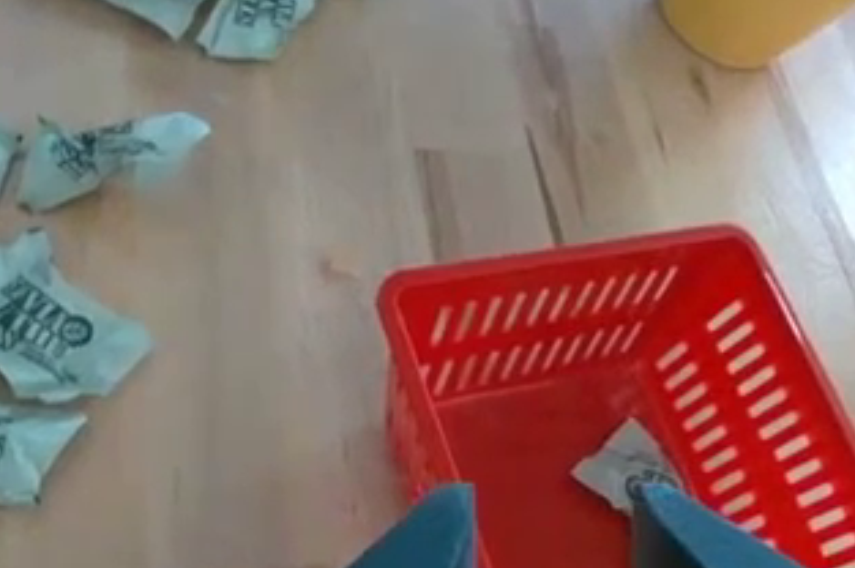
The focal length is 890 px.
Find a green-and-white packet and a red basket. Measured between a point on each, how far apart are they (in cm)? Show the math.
Green-and-white packet: pixel (140, 148), depth ≈ 23.3 cm
Red basket: pixel (558, 342), depth ≈ 25.2 cm
Gap across the image ≈ 12.2 cm
Depth gap = 25.2 − 23.3 = 1.9 cm
Distance = √(gap across the image² + depth gap²) = √(12.2² + 1.9²) = 12.3 cm
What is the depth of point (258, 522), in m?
0.225
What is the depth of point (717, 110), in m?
0.356
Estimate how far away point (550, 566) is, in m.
0.244
